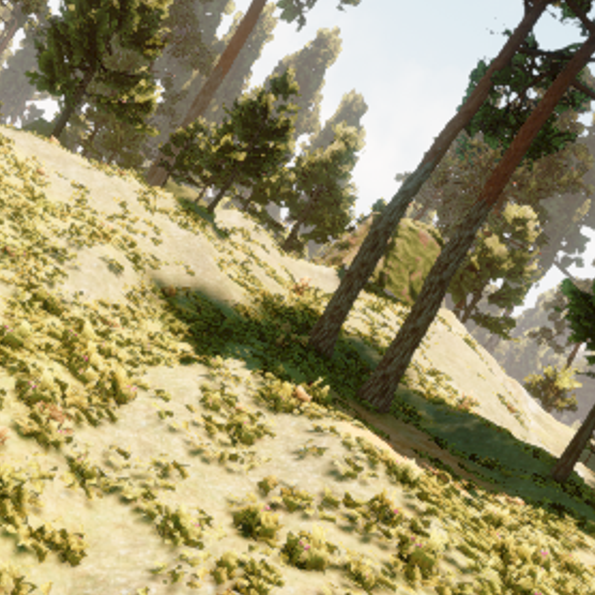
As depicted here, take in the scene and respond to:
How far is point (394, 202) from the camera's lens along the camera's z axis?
20.3 meters

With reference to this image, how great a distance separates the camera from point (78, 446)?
10.4m

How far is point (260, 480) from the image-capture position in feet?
37.0

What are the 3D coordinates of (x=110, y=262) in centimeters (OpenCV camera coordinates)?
(-473, -90, 1648)

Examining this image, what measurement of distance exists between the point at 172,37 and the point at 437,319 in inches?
1702

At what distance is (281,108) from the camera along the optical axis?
86.1 feet

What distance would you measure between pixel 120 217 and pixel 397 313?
12.9m

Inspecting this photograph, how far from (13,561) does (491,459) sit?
1366cm

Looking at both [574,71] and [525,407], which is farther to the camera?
[525,407]

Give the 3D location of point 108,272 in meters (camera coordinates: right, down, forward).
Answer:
(-4.76, -0.63, 16.42)

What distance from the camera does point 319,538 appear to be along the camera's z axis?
31.1 ft

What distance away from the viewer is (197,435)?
11.9 m

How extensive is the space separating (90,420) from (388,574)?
505 centimetres

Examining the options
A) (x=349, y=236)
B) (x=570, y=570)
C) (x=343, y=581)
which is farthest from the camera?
(x=349, y=236)

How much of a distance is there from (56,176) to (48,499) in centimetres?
1480

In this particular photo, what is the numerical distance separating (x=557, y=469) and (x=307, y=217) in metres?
28.4

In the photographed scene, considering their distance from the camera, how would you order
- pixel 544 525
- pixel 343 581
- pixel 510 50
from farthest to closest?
pixel 510 50, pixel 544 525, pixel 343 581

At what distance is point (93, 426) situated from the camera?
11.0m

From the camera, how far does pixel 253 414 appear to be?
13158mm

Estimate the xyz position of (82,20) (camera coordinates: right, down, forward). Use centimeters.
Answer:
(-855, -1098, 2564)

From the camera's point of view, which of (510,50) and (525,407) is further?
(525,407)

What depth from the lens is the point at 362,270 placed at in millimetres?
20051

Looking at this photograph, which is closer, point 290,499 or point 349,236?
point 290,499
